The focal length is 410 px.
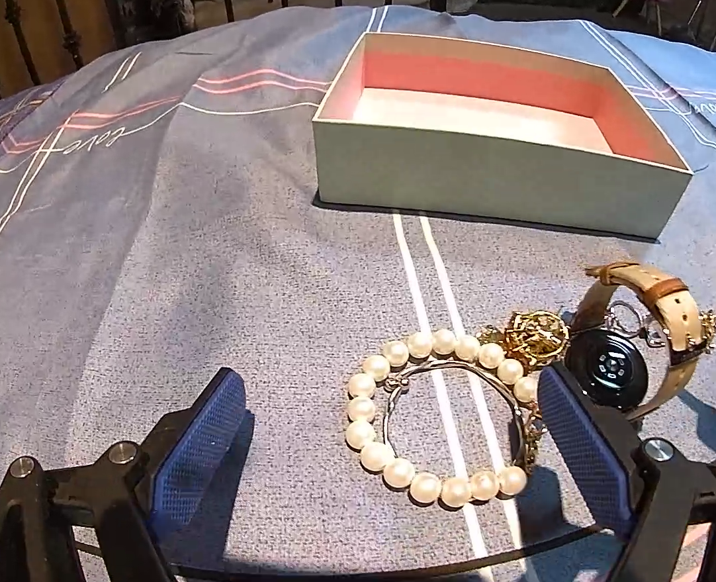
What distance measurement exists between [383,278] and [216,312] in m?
0.074

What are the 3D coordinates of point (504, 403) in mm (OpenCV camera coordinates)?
(53, 42, 138)

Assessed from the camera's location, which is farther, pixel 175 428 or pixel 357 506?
pixel 357 506

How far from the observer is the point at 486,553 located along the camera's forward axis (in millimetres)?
102

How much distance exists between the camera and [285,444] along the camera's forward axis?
131mm

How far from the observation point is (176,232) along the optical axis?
199mm

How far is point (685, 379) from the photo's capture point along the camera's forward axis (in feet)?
0.318

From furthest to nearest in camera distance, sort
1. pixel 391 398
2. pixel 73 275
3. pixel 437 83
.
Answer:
pixel 437 83
pixel 73 275
pixel 391 398

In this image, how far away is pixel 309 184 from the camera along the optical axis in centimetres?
21.6

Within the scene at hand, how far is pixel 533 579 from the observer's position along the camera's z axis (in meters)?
0.094

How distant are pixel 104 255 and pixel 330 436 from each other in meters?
0.159

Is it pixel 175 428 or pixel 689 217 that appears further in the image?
pixel 689 217

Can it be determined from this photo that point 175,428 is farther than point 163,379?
No

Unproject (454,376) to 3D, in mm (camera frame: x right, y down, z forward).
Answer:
(36, 32, 147)

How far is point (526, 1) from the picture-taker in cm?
187.6

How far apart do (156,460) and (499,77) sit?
313 millimetres

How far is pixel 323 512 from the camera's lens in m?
0.114

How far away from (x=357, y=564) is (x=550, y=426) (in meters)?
0.069

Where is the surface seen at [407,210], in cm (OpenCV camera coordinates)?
(2.5, -4.1, 20.3)

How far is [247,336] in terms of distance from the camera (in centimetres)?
16.0

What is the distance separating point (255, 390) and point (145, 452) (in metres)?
0.071

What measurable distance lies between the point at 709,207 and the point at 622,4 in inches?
116.74

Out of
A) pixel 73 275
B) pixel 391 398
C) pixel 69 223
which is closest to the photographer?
pixel 391 398
